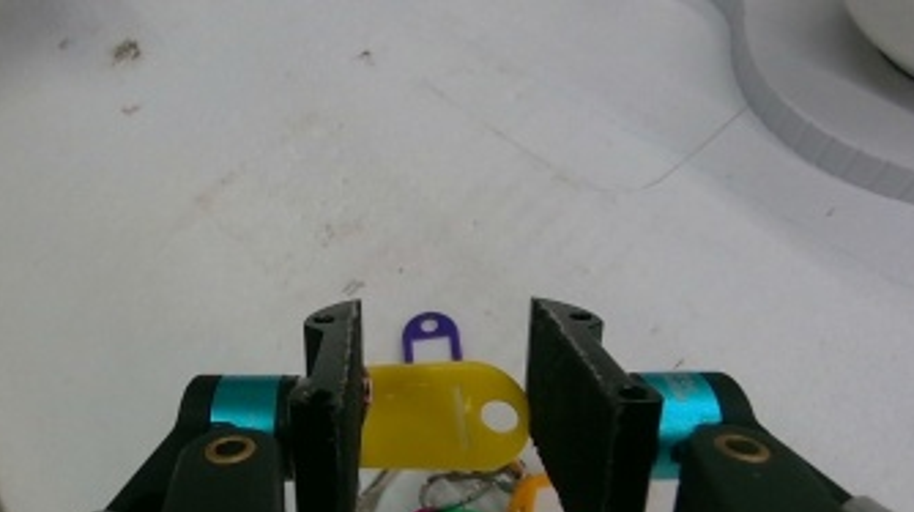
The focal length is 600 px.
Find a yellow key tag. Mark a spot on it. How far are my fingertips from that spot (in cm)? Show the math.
Where the fingertips would meet: pixel (433, 361), depth ≈ 11.2 cm
Yellow key tag: pixel (447, 417), depth ≈ 11.7 cm
Forward = object depth - fingertip depth = 11.7 - 11.2 = 0.5 cm
Right of the fingertips ≈ 0.3 cm
Down from the fingertips ≈ 1.1 cm
Straight-line distance = sqrt(forward^2 + right^2 + down^2) = sqrt(0.5^2 + 0.3^2 + 1.1^2) = 1.2 cm
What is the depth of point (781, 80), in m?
0.242
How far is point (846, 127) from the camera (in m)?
0.226
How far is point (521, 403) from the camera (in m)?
0.116
